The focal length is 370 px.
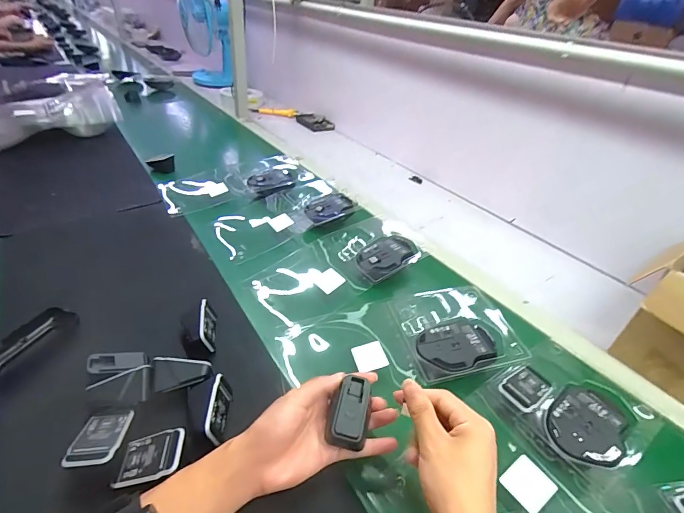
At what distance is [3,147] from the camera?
1.08 meters

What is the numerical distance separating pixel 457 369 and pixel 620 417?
191mm

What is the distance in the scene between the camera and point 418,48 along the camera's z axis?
0.93m

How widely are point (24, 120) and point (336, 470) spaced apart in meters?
1.29

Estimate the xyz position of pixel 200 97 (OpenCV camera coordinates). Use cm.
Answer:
(-74.4, -83.7, 193.9)

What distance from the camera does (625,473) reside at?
405mm

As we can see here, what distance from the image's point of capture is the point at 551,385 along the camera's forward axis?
483 mm

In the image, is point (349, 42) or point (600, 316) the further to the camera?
point (349, 42)

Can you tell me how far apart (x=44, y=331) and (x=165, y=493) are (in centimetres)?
33.4

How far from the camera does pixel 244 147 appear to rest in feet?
5.26

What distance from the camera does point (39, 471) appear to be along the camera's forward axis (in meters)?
0.38

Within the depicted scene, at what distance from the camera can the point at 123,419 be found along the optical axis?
0.41 metres

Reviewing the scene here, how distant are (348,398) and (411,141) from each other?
1191mm

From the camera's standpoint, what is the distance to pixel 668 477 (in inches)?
15.91

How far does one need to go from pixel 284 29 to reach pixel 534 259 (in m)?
1.40

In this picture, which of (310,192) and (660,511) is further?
(310,192)

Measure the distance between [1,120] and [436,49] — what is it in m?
1.25

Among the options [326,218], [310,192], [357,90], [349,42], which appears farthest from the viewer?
[357,90]

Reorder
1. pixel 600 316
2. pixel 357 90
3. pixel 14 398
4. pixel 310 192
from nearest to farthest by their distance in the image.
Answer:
pixel 14 398 → pixel 600 316 → pixel 310 192 → pixel 357 90

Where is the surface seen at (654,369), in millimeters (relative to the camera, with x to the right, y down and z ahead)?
(450, 162, 544)

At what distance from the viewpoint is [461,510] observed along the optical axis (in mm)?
284

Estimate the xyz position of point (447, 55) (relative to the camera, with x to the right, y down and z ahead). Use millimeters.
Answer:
(248, -474, 867)
